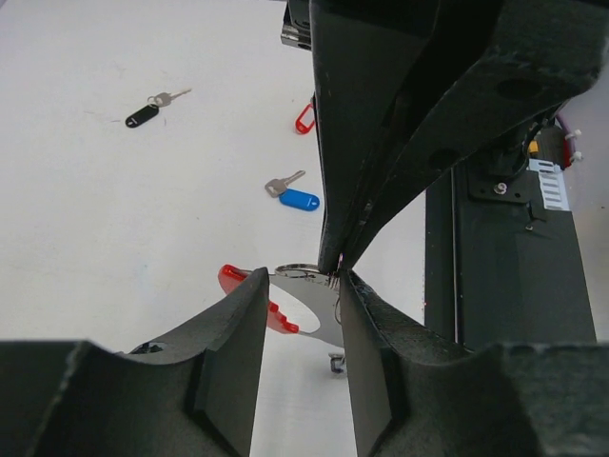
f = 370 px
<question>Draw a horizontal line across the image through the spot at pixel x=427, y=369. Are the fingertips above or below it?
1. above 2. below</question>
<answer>1. above</answer>
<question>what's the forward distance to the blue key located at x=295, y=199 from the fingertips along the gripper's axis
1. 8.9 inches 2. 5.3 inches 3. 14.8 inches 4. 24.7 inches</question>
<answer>1. 8.9 inches</answer>
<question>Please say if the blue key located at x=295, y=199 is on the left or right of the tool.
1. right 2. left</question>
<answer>2. left</answer>
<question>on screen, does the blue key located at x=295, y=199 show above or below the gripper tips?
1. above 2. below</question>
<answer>1. above</answer>
